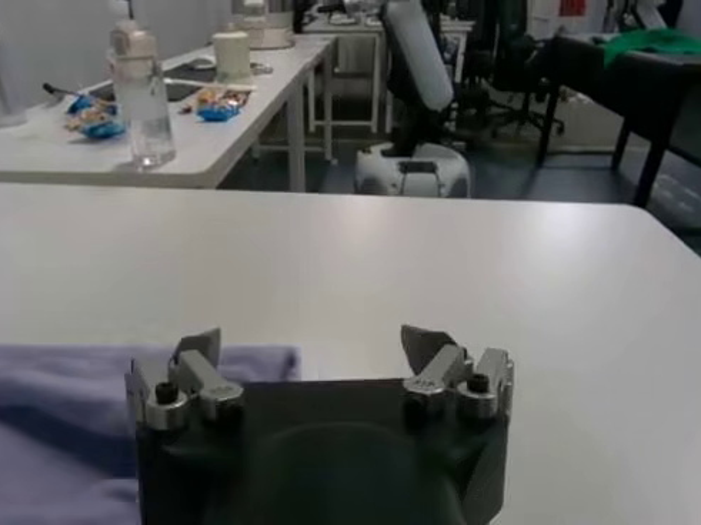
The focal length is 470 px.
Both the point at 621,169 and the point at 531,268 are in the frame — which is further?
the point at 621,169

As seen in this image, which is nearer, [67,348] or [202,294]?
[67,348]

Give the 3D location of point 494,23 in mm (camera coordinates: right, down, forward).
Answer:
(1026, -1710, 3451)

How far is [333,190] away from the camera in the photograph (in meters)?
2.759

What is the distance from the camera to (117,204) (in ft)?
1.977

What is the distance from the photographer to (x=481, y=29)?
3506 mm

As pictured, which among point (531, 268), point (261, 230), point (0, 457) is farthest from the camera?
point (261, 230)

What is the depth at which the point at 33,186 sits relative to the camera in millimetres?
657

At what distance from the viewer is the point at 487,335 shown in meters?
0.391

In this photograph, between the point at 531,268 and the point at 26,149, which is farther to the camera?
the point at 26,149

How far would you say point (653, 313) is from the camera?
1.388ft

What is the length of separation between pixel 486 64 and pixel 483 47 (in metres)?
0.136

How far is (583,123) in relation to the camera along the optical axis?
370.9cm

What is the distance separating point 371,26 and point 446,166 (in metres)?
1.410

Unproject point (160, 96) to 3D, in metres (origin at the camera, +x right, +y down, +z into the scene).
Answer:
(-0.292, -0.255, 0.709)

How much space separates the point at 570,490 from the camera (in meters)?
0.275

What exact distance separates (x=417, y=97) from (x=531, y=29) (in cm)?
268.4

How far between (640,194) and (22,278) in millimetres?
2215

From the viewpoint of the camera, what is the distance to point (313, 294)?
43.3 centimetres

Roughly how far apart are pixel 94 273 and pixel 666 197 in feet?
9.735

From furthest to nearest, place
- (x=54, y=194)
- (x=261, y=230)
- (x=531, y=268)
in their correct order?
1. (x=54, y=194)
2. (x=261, y=230)
3. (x=531, y=268)

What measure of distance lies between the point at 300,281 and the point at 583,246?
311 millimetres

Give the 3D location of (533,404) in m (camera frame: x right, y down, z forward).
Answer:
(0.125, 0.098, 0.330)
